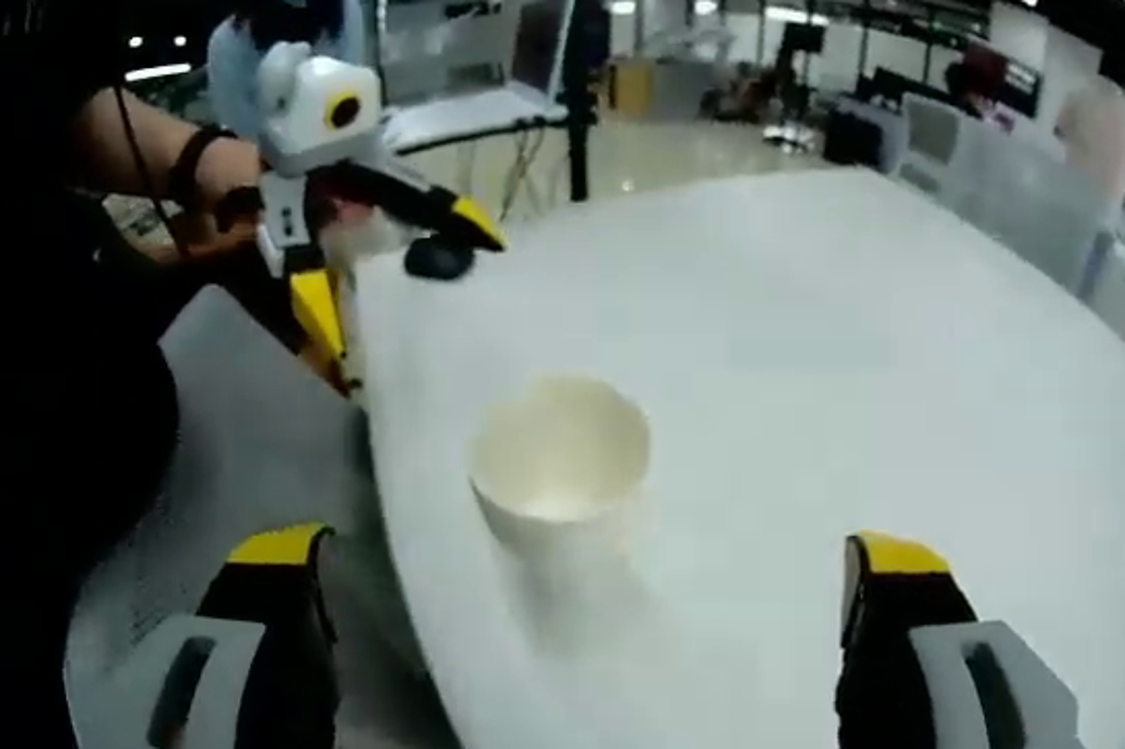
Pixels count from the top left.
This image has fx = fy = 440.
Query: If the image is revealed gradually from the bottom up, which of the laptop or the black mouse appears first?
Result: the black mouse
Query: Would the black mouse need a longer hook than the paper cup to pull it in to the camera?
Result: yes
